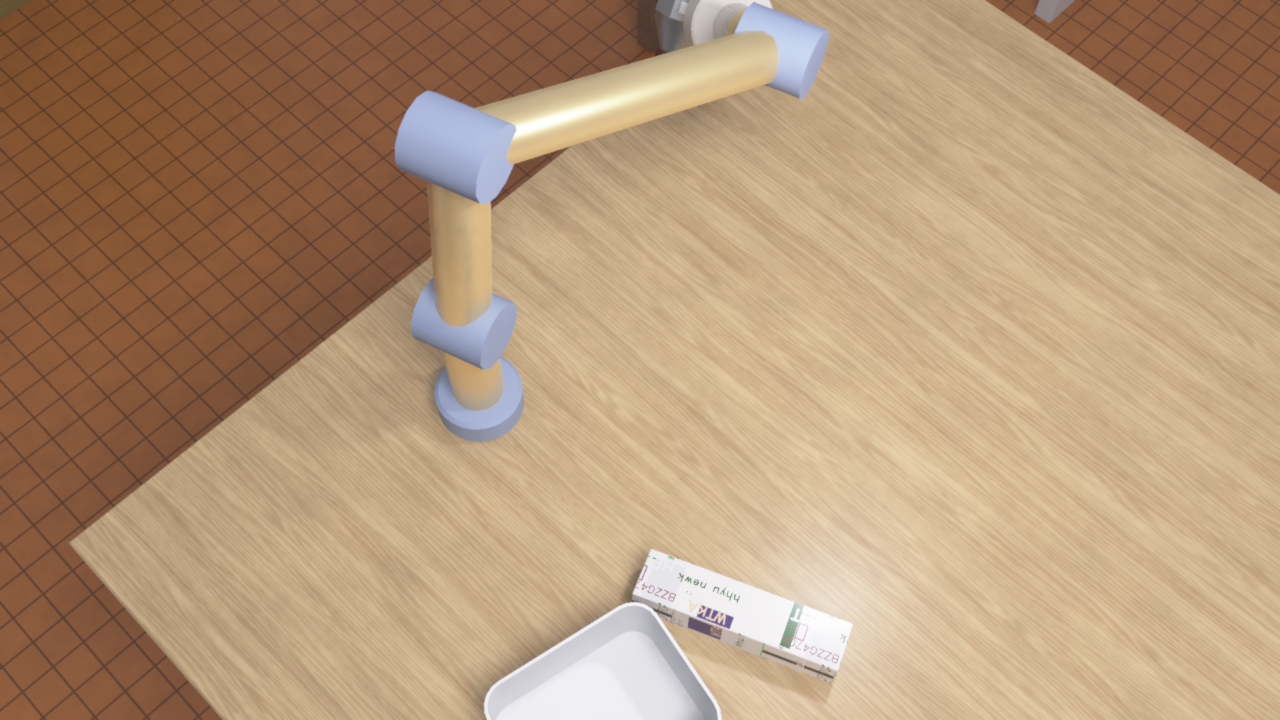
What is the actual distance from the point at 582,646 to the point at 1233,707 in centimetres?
57.5

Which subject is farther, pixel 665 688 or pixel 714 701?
pixel 665 688

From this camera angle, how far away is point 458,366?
1.216m

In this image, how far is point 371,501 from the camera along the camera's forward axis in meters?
1.281

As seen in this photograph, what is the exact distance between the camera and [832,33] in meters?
1.570

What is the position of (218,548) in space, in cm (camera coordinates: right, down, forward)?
(-39.0, 17.4, 125.7)

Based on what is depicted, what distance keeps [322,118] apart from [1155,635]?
1878 mm

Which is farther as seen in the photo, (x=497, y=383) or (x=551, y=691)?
(x=497, y=383)

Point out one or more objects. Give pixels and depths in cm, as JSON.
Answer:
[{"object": "box", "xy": [743, 615], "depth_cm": 119.0}]

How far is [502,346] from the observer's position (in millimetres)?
1204

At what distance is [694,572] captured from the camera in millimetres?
1209

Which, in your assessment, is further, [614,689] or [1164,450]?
[1164,450]

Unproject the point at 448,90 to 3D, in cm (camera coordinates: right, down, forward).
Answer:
(-37.1, -52.2, 263.1)

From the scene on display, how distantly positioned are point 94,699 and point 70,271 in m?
0.789

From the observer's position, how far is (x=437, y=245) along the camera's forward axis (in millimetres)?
1085

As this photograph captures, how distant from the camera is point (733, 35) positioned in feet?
3.807

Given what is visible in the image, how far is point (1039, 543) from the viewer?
126.8 centimetres

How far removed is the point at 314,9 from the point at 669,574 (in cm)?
189.1
